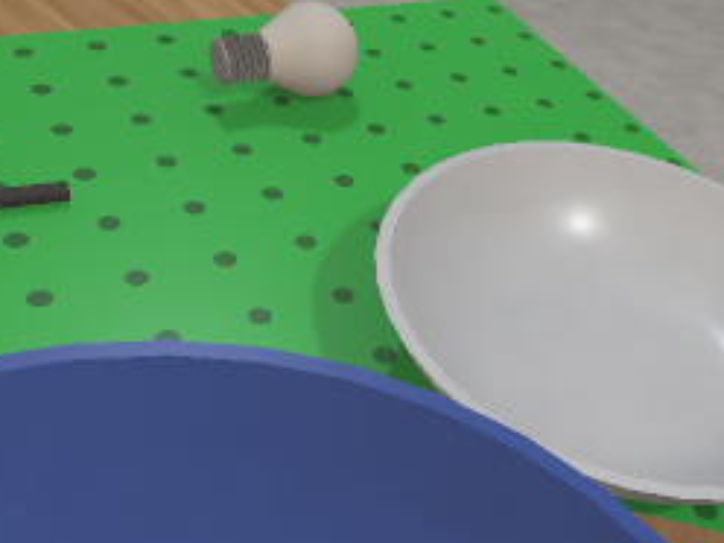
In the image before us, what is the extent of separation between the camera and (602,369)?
0.728ft

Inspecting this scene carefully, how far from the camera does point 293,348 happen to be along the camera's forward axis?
0.22 metres

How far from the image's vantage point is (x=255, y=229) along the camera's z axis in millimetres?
252

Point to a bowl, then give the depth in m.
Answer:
(632,322), 0.236 m

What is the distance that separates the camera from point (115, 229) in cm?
24.5

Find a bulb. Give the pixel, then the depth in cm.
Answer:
(290, 51), 28.7 cm

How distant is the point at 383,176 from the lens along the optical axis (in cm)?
27.9
